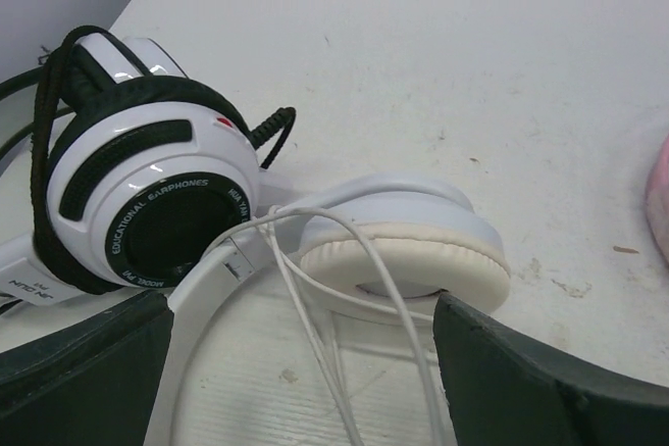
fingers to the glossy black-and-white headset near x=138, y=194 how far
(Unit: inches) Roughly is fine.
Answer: 3
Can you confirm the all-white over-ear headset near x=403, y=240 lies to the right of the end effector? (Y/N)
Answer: Y
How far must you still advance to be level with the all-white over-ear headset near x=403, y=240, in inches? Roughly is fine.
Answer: 1
